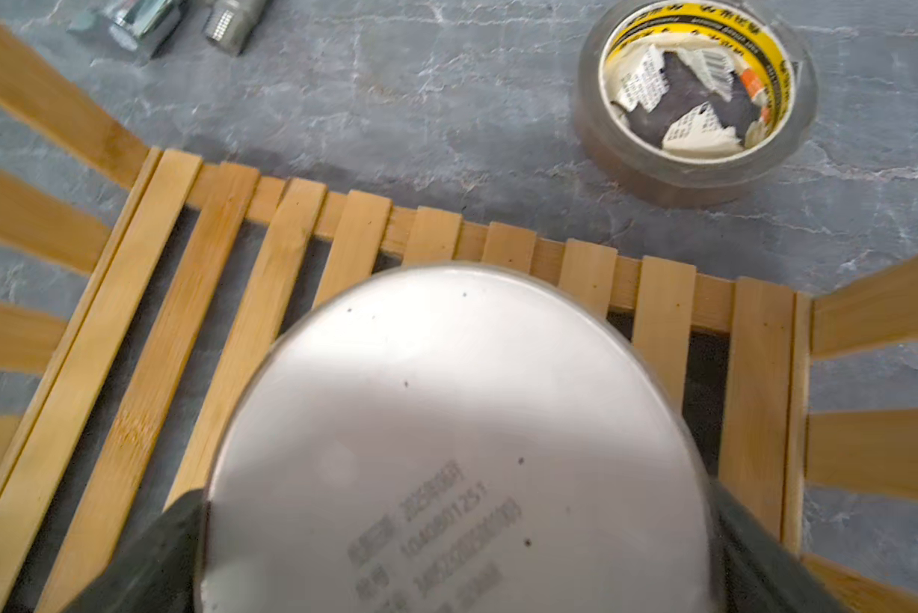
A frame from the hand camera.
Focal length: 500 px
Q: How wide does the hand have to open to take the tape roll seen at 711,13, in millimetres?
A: About 100 mm.
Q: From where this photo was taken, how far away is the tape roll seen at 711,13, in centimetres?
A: About 23.8 cm.
